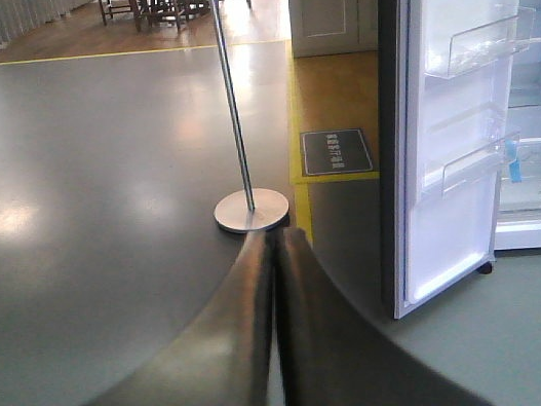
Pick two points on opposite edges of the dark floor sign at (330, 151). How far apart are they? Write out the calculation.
Real size ≈ 27.9 cm
Edge pixels: (303, 154), (366, 149)
Apparent size = √((366 − 303)² + (154 − 149)²) = 63 px
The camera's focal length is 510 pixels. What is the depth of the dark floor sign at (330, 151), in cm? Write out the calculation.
Distance from the camera = focal length × real size / apparent size = 510 × 27.9 / 63 = 225.9 cm
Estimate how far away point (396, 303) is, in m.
1.226
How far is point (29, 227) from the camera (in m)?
1.944
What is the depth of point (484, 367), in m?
1.153
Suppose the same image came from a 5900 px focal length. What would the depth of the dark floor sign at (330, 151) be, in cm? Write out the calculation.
Distance from the camera = focal length × real size / apparent size = 5900 × 27.9 / 63 = 2612.9 cm
